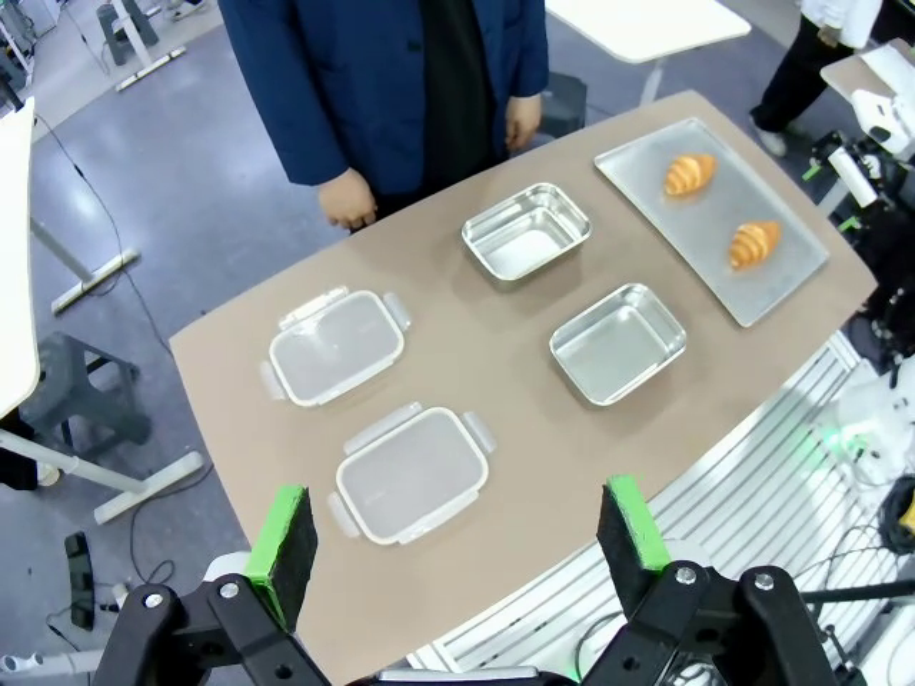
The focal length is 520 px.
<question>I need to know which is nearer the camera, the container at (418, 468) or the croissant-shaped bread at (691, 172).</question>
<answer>container</answer>
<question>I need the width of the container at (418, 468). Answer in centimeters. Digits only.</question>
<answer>16.2</answer>
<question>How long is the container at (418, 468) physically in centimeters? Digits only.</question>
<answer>23.8</answer>
